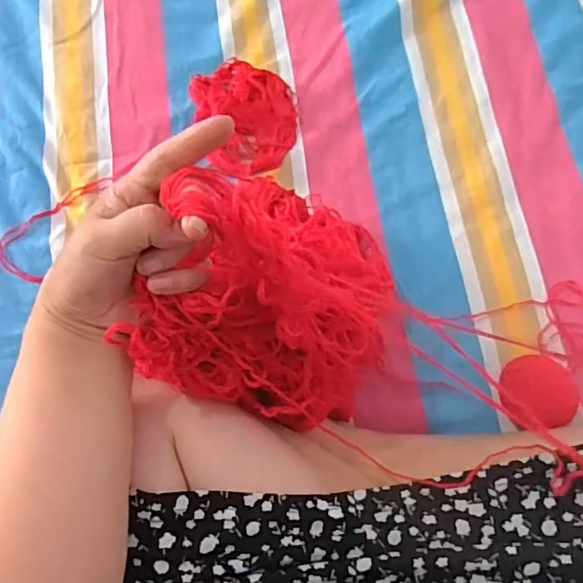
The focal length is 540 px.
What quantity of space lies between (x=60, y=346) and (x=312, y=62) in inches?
17.96

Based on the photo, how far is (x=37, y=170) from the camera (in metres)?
0.574

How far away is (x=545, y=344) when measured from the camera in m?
0.520

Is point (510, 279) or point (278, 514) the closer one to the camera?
point (278, 514)

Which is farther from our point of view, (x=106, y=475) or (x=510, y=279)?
(x=510, y=279)

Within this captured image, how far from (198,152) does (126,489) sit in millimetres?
193

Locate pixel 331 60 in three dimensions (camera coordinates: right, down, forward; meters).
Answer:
(0.044, -0.255, 0.621)

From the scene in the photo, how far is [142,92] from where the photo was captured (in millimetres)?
602

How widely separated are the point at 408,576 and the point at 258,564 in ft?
0.312

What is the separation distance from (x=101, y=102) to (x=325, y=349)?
402 millimetres

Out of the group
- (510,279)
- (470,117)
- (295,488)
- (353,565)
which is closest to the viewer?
(353,565)

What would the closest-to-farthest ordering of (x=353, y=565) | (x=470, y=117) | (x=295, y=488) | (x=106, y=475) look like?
(x=106, y=475) < (x=353, y=565) < (x=295, y=488) < (x=470, y=117)

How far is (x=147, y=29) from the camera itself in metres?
0.633

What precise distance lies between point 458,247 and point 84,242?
1.261ft

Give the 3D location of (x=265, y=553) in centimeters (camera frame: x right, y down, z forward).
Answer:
(-1.7, 16.7, 33.1)

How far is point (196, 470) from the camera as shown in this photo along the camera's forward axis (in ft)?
1.114

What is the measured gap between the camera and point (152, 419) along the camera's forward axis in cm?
34.1

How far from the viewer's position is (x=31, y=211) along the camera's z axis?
56.2cm

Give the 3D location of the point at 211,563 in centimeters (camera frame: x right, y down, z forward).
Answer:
(-4.9, 16.6, 31.6)

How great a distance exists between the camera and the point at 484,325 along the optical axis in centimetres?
52.6

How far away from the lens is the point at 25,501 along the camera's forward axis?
266 mm

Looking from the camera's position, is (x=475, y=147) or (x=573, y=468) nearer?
(x=573, y=468)

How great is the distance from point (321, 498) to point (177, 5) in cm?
57.6
